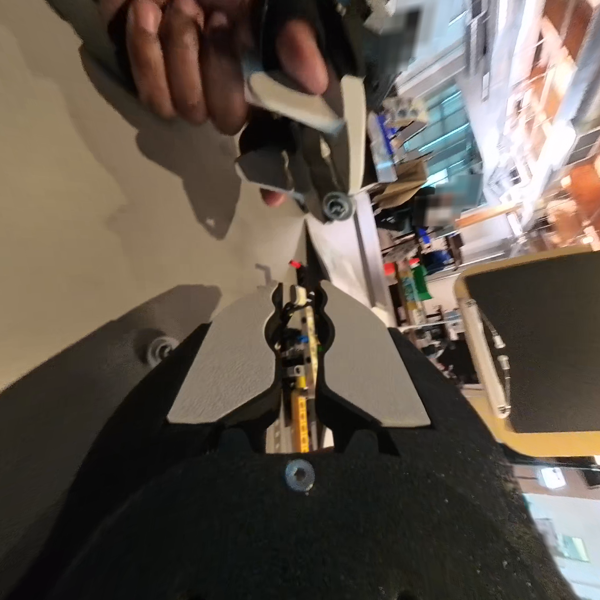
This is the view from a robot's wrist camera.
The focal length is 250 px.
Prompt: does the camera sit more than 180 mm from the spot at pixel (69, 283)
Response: No.

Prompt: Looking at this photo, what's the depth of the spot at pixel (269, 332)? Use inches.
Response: The camera is 3.7 in from the spot at pixel (269, 332).

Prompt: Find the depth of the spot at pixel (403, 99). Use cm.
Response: Around 244.7 cm.

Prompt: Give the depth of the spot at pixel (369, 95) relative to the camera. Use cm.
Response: 21.3 cm.

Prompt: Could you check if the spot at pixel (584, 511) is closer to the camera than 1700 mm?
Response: No.

